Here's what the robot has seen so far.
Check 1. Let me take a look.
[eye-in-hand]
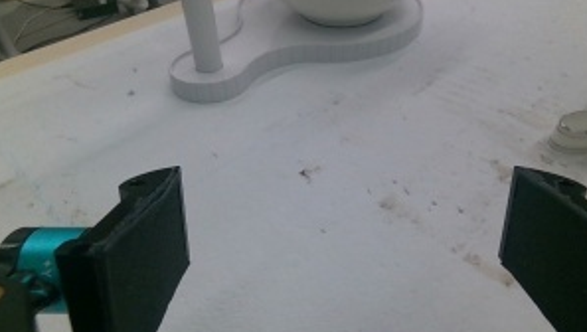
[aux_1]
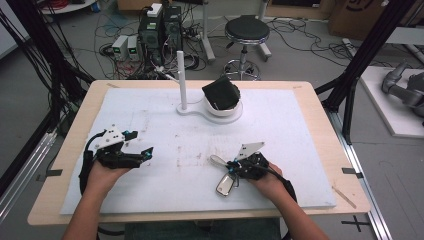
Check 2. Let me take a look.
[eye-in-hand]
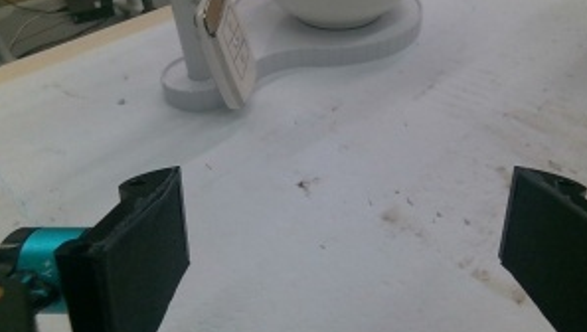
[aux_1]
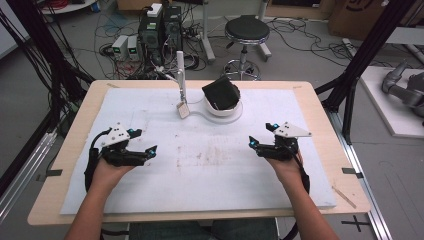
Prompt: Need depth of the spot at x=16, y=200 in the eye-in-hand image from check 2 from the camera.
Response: 0.243 m

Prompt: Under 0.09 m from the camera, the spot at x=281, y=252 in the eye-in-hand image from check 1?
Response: no

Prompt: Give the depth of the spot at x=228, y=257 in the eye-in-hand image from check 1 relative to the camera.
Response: 0.210 m

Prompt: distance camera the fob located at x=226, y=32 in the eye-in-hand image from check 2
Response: 0.267 m

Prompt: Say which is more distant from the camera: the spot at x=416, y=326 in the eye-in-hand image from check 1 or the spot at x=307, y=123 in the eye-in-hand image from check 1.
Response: the spot at x=307, y=123 in the eye-in-hand image from check 1

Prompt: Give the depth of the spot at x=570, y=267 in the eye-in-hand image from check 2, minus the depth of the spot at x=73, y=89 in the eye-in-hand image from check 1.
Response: -0.251 m

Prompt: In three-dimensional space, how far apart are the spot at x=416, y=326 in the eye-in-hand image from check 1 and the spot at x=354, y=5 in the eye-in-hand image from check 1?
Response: 0.246 m

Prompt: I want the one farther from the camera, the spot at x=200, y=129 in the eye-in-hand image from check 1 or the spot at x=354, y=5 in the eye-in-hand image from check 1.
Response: the spot at x=354, y=5 in the eye-in-hand image from check 1

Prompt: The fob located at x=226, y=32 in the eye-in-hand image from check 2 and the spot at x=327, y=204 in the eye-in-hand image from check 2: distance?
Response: 0.123 m

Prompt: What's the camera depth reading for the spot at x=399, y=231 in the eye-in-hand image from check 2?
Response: 0.213 m

